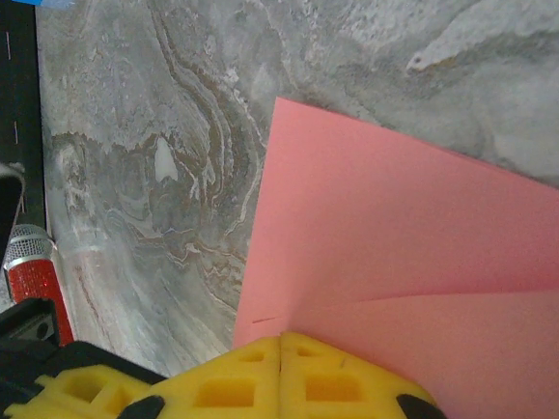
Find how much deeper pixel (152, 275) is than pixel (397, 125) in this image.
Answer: roughly 11 centimeters
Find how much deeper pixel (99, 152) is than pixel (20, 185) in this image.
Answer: roughly 12 centimeters
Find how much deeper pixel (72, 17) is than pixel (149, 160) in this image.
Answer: roughly 7 centimeters
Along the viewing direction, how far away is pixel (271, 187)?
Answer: roughly 9 centimeters
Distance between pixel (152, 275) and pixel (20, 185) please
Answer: roughly 9 centimeters
